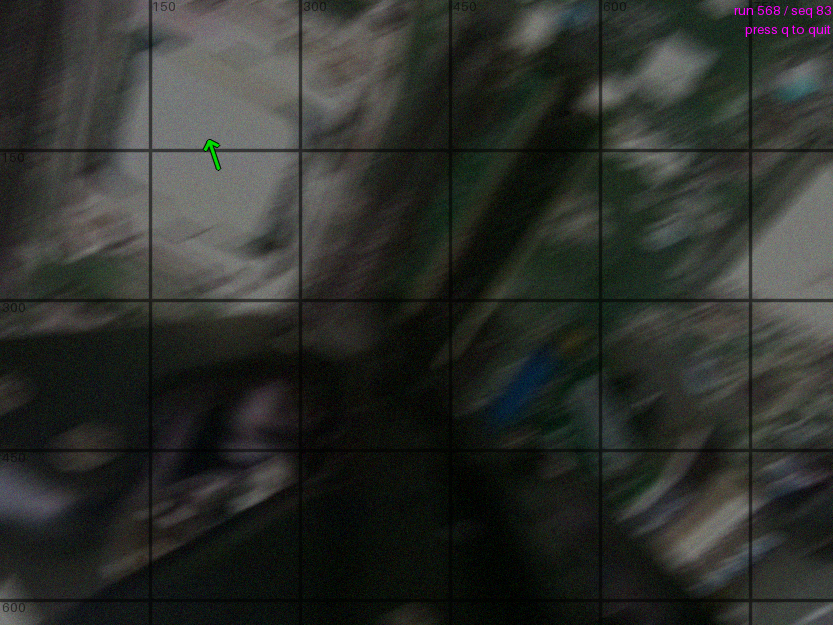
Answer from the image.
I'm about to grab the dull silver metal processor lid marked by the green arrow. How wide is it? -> 44 millimetres
